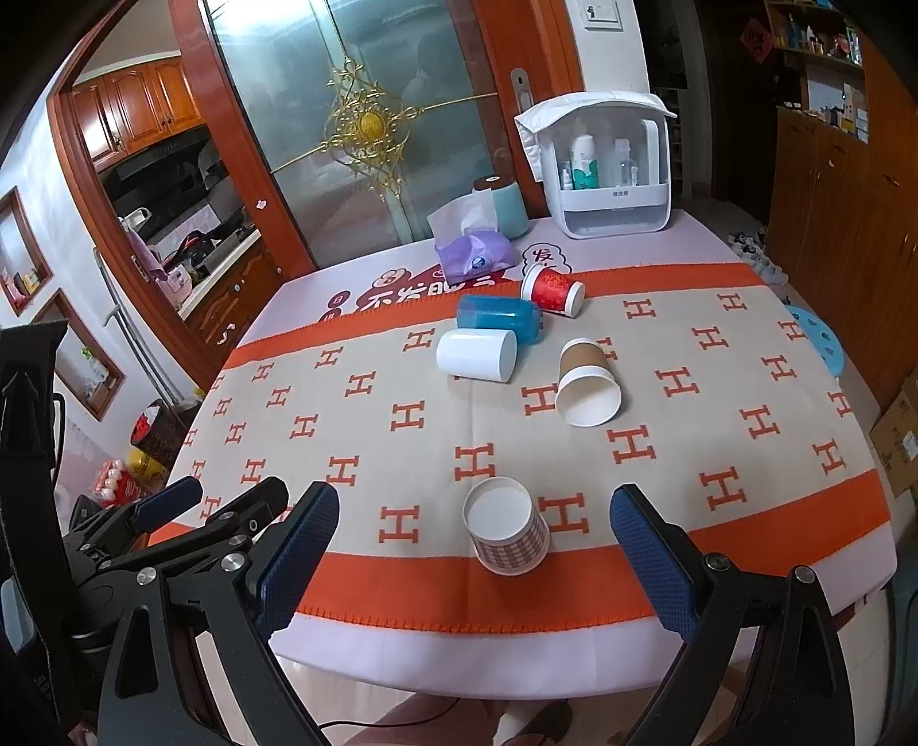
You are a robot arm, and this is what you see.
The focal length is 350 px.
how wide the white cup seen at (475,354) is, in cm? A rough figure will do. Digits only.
7
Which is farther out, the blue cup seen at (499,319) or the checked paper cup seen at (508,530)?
blue cup
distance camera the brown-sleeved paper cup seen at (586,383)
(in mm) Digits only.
378
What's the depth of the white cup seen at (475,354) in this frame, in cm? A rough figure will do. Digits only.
46
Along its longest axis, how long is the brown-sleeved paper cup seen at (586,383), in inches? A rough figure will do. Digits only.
4
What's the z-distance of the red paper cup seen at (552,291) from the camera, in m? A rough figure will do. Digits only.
0.51
